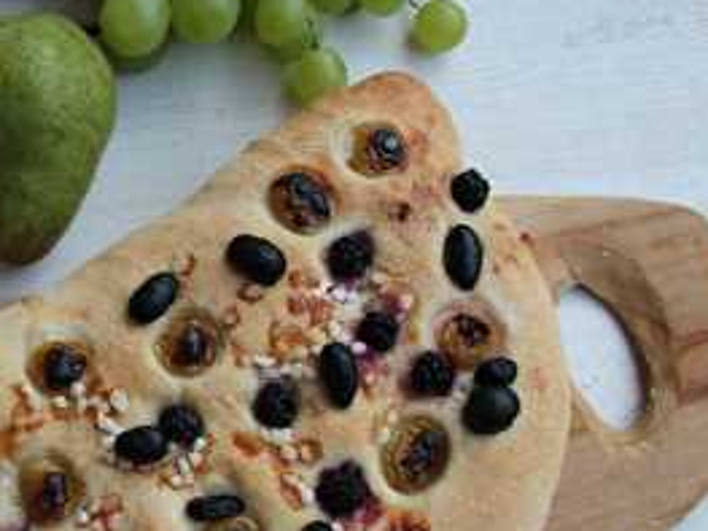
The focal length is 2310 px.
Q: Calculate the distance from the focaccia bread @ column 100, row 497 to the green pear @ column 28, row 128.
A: 0.137 meters
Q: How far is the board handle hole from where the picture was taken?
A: 0.896 meters
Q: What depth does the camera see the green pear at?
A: 0.841 meters
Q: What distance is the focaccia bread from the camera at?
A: 0.820 meters
